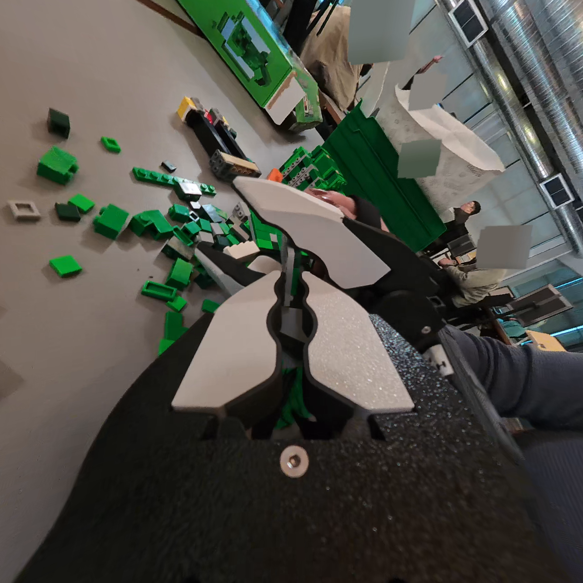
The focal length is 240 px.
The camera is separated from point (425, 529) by 1.6 inches.
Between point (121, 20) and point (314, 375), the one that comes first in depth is point (314, 375).
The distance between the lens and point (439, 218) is 18.2 inches.
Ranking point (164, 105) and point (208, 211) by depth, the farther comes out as point (164, 105).
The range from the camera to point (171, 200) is 6.9 inches.
